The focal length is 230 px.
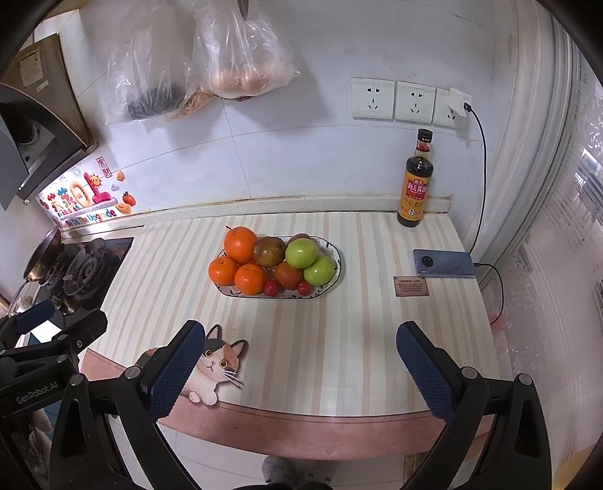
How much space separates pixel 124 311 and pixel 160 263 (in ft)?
0.57

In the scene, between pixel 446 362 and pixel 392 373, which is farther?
pixel 392 373

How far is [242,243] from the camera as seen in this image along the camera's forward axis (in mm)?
472

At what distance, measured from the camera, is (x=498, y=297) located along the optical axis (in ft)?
1.45

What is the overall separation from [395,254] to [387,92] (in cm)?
35.5

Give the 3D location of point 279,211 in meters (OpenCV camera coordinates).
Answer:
(-0.059, -0.120, 0.628)

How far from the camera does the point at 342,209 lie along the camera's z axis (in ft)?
1.99

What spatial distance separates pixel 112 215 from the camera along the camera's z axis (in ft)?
2.24

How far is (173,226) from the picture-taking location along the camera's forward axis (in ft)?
2.18

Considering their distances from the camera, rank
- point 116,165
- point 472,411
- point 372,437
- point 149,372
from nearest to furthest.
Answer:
point 472,411
point 149,372
point 372,437
point 116,165

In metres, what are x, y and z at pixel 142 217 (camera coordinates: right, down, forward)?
(-0.553, -0.135, 0.671)

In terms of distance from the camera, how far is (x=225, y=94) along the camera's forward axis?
1.016ft

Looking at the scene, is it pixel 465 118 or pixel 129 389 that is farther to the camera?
pixel 465 118

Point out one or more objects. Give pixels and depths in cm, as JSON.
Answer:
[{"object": "charging phone", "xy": [442, 264], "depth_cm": 46.1}, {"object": "oval patterned bowl", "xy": [337, 271], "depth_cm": 45.9}, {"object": "soy sauce bottle", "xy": [416, 184], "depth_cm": 45.1}, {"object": "cat-shaped mat", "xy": [214, 362], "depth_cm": 39.1}]

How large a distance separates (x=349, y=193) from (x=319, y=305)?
0.30 metres

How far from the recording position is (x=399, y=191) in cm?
55.4

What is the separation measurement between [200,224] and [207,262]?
16.2 centimetres

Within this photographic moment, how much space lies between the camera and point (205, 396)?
34.7cm
